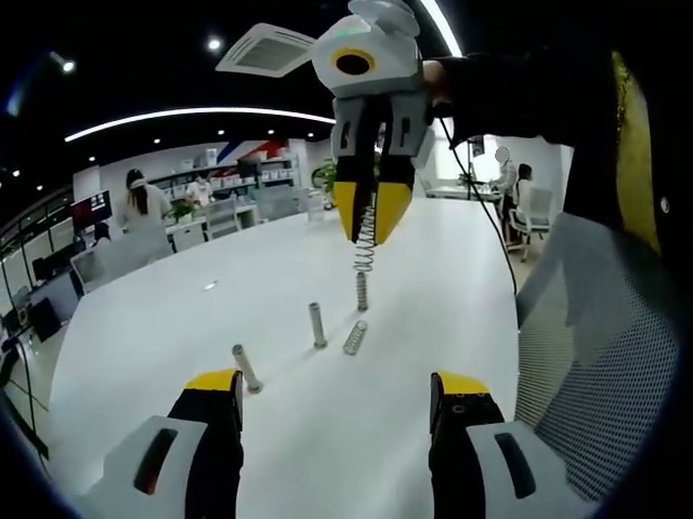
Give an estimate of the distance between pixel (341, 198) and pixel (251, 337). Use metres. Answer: Roughly 0.229 m in a straight line.
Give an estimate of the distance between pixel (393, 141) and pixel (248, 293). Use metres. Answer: Roughly 0.385 m in a straight line.
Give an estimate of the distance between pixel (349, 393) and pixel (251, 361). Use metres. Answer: Roughly 0.126 m in a straight line.
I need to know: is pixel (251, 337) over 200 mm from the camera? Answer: Yes
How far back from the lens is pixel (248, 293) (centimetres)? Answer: Approximately 42.6 cm.
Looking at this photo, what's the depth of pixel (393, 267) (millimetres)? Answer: Roughly 480 mm from the viewpoint.
